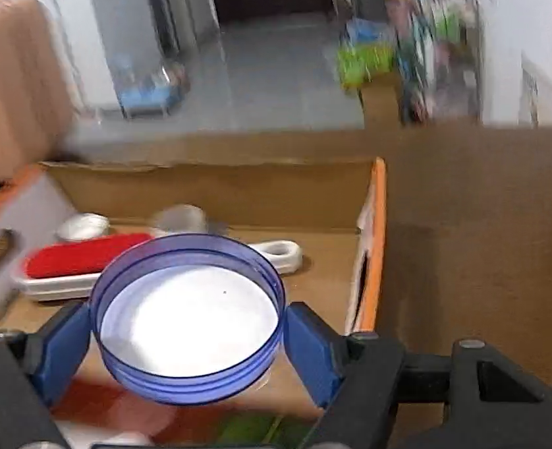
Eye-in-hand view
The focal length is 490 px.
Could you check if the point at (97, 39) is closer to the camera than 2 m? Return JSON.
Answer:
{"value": false}
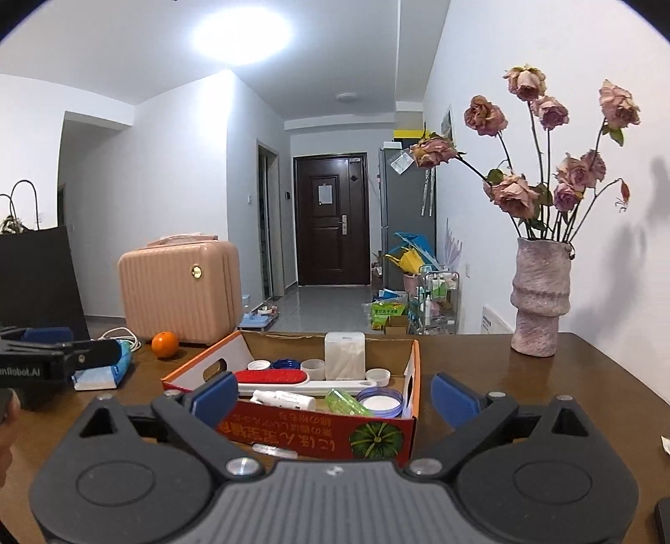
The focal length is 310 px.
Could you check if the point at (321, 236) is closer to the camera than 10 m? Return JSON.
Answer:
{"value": true}
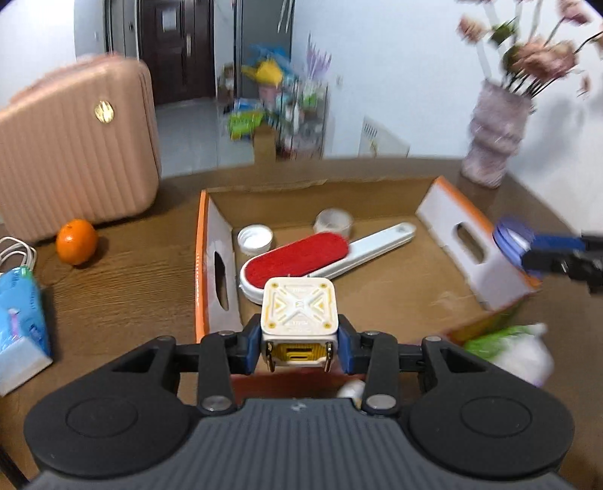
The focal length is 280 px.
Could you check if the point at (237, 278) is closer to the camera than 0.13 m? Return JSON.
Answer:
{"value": false}
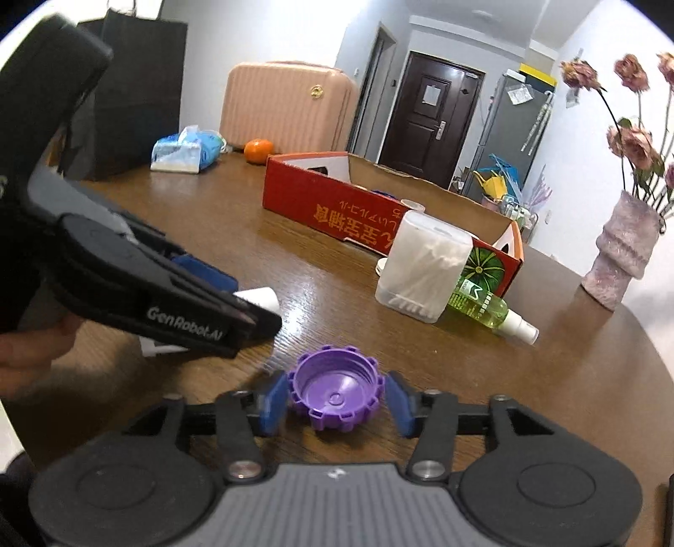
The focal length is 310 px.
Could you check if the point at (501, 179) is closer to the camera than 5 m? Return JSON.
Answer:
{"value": true}
